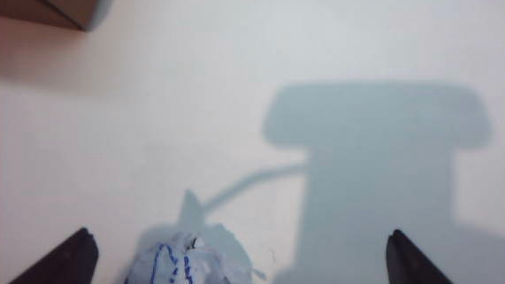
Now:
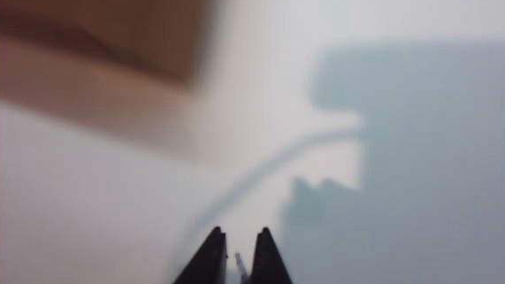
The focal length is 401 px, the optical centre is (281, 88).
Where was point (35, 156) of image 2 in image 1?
out of view
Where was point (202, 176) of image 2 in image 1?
[94, 119]
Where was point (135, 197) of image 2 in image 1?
[26, 145]
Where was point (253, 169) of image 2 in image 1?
[143, 108]
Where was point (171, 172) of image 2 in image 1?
[62, 117]
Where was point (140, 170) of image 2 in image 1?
[31, 118]
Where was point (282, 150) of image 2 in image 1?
[171, 88]
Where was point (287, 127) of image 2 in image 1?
[176, 67]
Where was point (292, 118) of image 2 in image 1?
[180, 59]
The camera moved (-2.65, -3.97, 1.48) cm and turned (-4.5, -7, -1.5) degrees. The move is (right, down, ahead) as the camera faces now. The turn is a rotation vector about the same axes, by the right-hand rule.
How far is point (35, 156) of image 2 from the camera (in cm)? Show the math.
Same point in image 1: out of view, so can't triangulate
Estimated depth: about 19.0 cm
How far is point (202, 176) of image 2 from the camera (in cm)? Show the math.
Same point in image 1: (94, 119)
Lens distortion: small
With the camera's turn undone = (94, 119) rotated by (4.5, 7, 1.5) degrees = (151, 83)
Parallax in y = 83 - 176 = -93 px
Pixels from centre = 83 - 88 = -5 px
Depth = (focal length * move down - pixels from centre * move ahead) / parallax = (401 * (-3.97) - (-5) * 1.48) / (-93) = (-1591.97 - (-7.4)) / (-93) = -1584.57 / (-93) = 17.0 cm
